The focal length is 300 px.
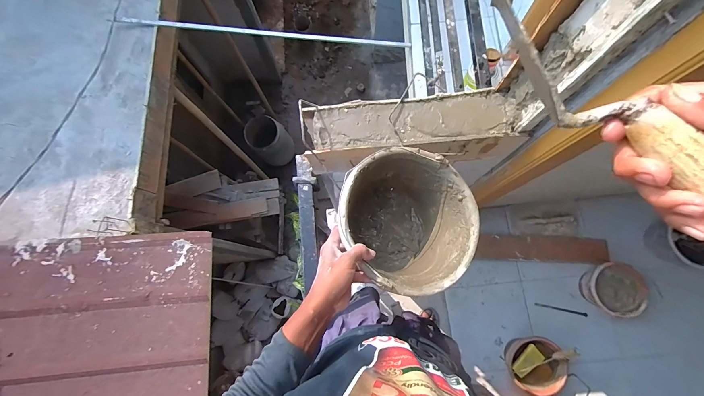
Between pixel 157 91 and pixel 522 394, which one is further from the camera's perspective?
pixel 157 91

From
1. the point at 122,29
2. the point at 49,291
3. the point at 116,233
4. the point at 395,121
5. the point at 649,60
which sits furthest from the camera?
the point at 122,29

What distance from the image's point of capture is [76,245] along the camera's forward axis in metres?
1.38

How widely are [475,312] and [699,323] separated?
87.7 centimetres

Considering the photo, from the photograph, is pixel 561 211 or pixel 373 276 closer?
pixel 373 276

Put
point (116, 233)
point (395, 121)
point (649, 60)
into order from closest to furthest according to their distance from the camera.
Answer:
point (649, 60)
point (395, 121)
point (116, 233)

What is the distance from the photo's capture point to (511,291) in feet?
4.93

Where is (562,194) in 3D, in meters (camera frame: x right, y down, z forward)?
(1.078, -0.018, 1.533)

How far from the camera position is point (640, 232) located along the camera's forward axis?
4.771ft

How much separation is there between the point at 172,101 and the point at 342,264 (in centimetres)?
201.1

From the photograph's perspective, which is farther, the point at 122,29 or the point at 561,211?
the point at 122,29

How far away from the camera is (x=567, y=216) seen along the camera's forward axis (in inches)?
62.53

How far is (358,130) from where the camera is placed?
0.66 m

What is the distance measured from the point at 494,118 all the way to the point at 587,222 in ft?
4.44

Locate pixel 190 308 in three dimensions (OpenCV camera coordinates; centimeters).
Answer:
(-72.8, 49.9, 134.9)

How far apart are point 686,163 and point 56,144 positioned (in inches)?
90.29

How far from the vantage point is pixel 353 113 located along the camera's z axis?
669 mm

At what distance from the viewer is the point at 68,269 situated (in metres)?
1.33

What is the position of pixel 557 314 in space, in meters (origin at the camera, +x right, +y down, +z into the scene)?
(1.019, 0.580, 1.480)

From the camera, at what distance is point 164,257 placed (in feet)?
4.62

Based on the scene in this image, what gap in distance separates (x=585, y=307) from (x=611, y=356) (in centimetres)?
22.5

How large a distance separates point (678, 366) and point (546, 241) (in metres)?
0.69

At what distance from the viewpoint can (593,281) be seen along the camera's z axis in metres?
1.39
